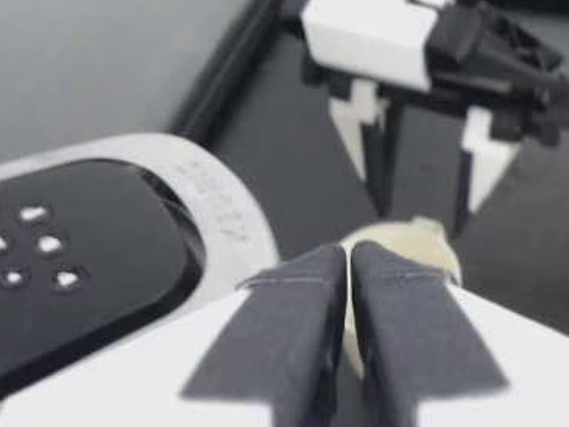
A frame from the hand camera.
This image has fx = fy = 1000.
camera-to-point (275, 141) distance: 70.4 cm
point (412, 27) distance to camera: 42.3 cm
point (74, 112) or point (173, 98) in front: point (74, 112)
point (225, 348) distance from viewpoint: 8.1 cm
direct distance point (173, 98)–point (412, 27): 31.0 cm
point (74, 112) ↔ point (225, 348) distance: 54.9 cm
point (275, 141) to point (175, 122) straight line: 7.1 cm
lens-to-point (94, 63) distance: 62.0 cm
